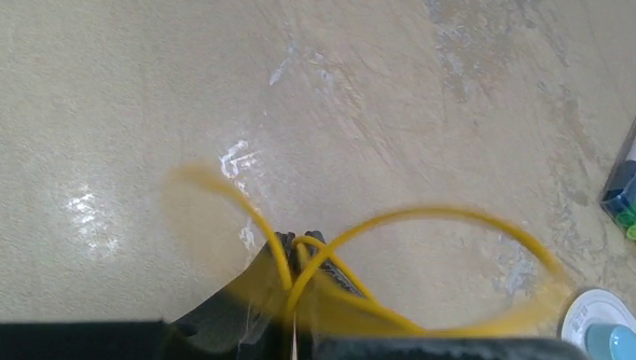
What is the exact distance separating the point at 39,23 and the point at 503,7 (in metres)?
0.266

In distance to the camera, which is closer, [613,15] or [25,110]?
[25,110]

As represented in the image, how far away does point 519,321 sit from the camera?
0.816 ft

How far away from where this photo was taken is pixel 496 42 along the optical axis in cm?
28.8

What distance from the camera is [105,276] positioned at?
17.3 centimetres

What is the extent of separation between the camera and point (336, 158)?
0.732ft

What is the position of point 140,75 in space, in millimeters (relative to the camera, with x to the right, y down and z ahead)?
(-74, -44, 193)

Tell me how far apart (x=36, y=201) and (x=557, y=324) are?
26.4 centimetres

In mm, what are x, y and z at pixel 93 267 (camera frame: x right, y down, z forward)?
(-83, 32, 172)

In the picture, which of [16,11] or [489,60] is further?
[489,60]

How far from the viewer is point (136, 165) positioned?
18.5 cm

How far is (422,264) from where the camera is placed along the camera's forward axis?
9.08 inches

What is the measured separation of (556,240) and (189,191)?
21.4 cm

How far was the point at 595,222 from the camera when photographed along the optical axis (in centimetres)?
29.1

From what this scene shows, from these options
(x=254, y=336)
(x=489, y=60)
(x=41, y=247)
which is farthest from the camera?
(x=489, y=60)

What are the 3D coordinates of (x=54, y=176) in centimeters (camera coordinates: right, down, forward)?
(-9.8, -0.1, 17.2)

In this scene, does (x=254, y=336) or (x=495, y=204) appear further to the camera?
(x=495, y=204)

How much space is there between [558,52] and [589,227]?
0.121 metres

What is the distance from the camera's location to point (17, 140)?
0.170 metres

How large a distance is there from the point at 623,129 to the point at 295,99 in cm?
25.1

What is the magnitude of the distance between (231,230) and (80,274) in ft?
0.190

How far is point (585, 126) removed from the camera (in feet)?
1.010

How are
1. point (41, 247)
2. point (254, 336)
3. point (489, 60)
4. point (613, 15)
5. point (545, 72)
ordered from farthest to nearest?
point (613, 15) > point (545, 72) > point (489, 60) > point (41, 247) > point (254, 336)
